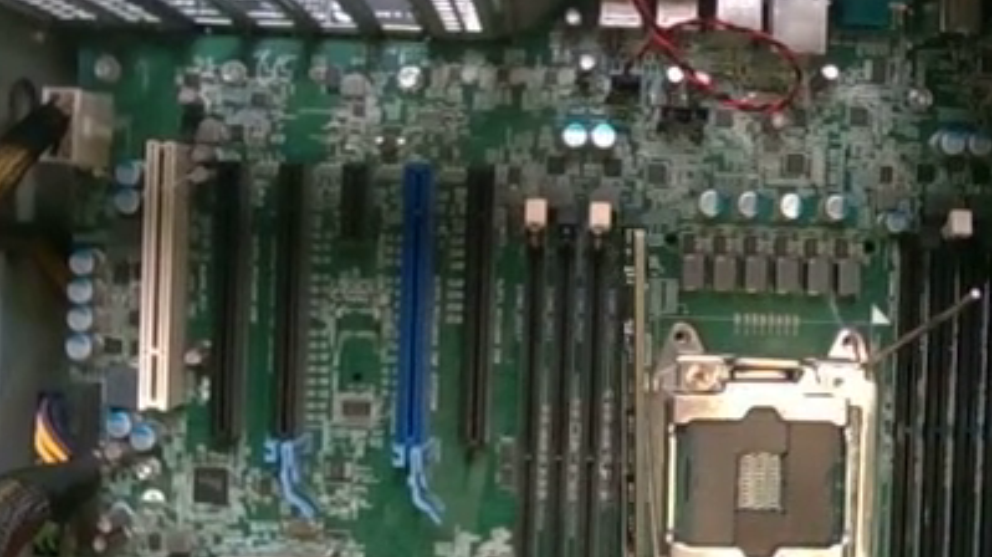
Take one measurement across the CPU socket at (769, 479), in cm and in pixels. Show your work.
Actual size ~ 7.0 cm
Edge pixels: (667, 479), (876, 479)
Size in the image = 876 - 667 = 209 px
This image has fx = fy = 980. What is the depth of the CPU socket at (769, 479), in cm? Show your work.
Depth = focal length * actual size / size in the image = 980 * 7.0 / 209 = 32.8 cm
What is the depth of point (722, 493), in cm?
32.7
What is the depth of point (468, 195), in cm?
32.3
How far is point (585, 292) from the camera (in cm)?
32.6
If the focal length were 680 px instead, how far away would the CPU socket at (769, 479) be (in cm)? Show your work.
Depth = focal length * actual size / size in the image = 680 * 7.0 / 209 = 22.8 cm
